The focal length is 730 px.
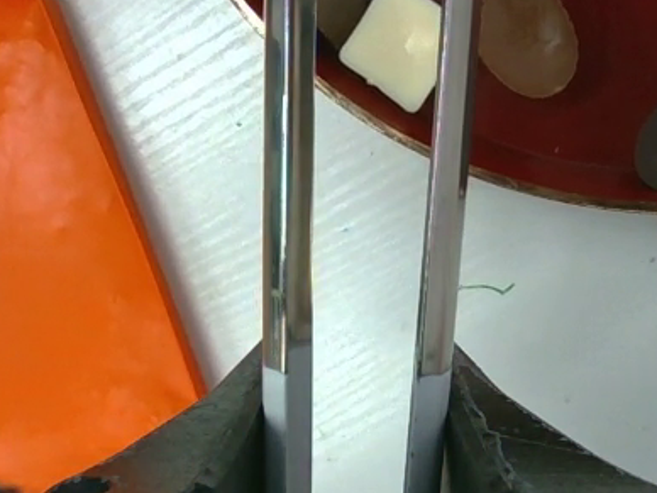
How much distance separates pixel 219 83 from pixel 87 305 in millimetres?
86

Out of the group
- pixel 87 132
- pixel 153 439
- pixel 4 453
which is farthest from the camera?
pixel 4 453

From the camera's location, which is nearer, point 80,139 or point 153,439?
point 153,439

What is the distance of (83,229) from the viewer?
24.6 cm

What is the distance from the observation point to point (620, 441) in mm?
219

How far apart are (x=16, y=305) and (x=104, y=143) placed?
0.07 metres

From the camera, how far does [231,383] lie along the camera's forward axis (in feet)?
0.37

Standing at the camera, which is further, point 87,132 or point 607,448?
point 87,132

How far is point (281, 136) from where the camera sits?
0.317ft

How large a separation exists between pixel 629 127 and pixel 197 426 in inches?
6.27

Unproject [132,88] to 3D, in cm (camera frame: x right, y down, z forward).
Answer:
(-6.2, -5.0, 23.8)

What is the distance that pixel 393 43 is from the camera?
19.9cm

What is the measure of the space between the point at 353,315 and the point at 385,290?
1.3 centimetres

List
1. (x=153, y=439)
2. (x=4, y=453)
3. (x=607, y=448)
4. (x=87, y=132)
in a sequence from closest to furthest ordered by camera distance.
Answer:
(x=153, y=439)
(x=607, y=448)
(x=87, y=132)
(x=4, y=453)

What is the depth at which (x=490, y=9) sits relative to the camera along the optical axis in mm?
193

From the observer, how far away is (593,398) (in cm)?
21.9

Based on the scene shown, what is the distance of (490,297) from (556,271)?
0.83 inches

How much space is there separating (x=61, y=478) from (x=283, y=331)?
0.635 feet

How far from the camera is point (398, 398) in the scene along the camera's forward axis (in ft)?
0.76

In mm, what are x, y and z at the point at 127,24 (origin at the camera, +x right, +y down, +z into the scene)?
(-63, -70, 236)

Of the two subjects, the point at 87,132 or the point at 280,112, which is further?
the point at 87,132

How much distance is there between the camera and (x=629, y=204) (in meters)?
0.19

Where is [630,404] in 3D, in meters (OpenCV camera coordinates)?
(0.092, 0.048, 0.216)
